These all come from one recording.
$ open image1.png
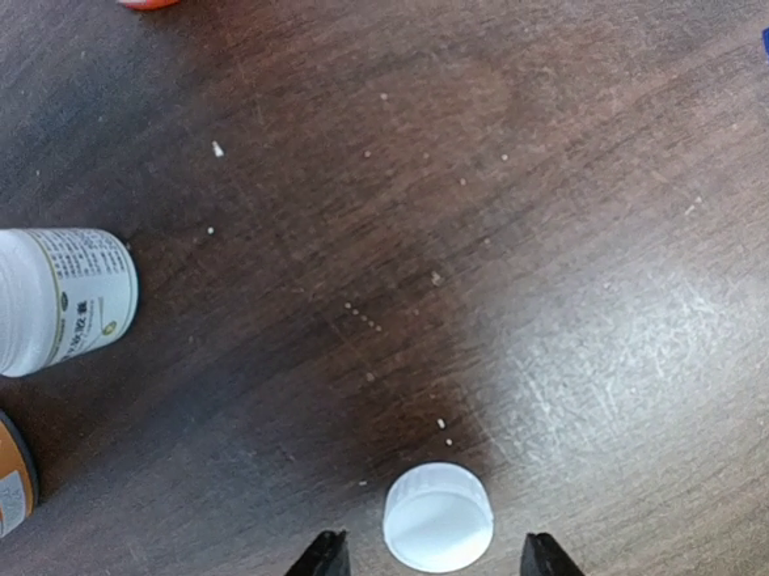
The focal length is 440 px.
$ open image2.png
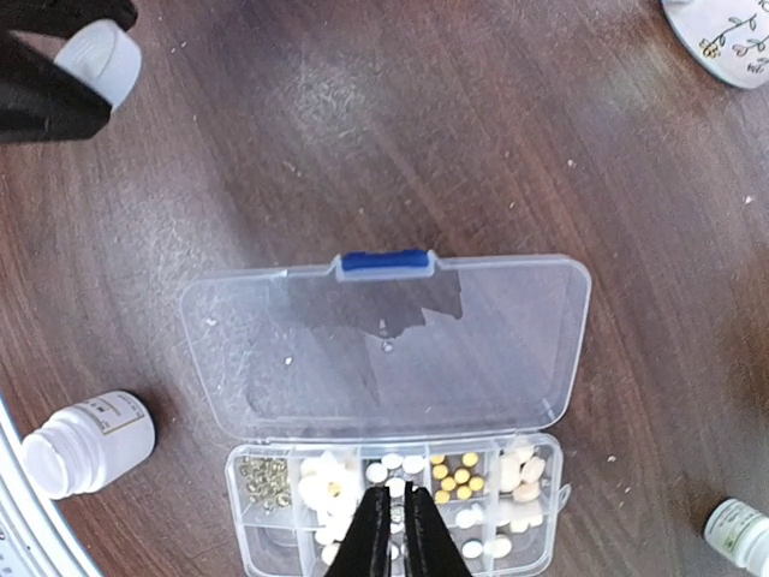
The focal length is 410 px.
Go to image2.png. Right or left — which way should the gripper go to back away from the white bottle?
right
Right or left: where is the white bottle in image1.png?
left
